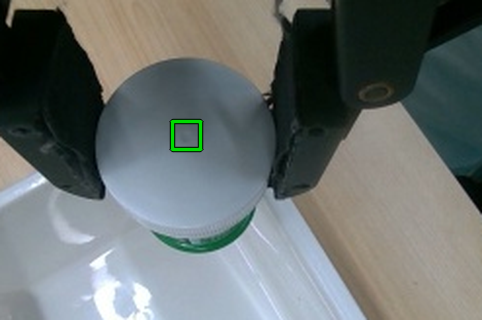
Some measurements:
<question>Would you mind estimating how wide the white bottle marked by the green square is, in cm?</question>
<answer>4 cm</answer>
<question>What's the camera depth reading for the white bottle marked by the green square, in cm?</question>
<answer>9 cm</answer>
